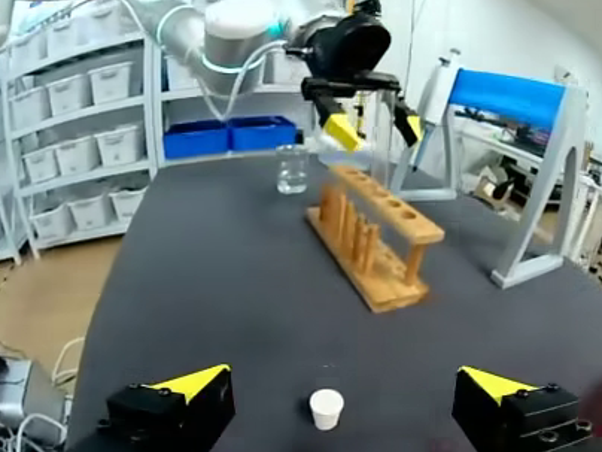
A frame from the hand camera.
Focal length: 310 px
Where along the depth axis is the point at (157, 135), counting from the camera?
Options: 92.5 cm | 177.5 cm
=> 177.5 cm
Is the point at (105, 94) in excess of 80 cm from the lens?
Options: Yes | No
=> Yes
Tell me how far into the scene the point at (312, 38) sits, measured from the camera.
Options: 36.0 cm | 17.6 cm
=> 36.0 cm
